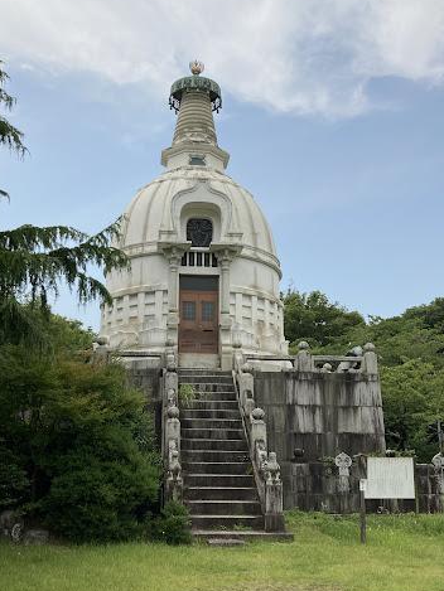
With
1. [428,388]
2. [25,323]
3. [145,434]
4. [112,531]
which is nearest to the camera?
[25,323]

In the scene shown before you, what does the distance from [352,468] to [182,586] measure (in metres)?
8.18

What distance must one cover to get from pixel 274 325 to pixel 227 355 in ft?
9.23

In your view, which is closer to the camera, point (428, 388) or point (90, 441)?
point (90, 441)

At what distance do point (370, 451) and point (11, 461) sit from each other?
8.70 meters

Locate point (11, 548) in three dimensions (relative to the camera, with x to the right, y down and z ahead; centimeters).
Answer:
(-331, 400, 1016)

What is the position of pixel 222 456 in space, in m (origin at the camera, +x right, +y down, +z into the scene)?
(0.01, 3.49, 14.11)

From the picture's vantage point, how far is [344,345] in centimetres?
3343

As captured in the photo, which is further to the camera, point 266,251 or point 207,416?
point 266,251

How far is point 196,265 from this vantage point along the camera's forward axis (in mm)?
21413

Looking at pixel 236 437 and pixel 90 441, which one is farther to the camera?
pixel 236 437

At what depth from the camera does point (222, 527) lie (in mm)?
12080

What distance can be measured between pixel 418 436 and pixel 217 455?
11004mm

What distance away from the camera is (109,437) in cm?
1187

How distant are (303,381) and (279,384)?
24.1 inches

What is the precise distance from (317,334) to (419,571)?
28125 millimetres

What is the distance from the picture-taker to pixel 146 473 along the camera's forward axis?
11709 mm

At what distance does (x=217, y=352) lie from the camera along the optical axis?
66.6 ft

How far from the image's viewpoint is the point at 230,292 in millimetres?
20884

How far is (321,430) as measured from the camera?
16.1 metres

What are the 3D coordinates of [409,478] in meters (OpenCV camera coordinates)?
(3.64, 3.55, 12.75)

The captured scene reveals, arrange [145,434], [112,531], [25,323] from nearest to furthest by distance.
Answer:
[25,323], [112,531], [145,434]

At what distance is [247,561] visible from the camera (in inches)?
390
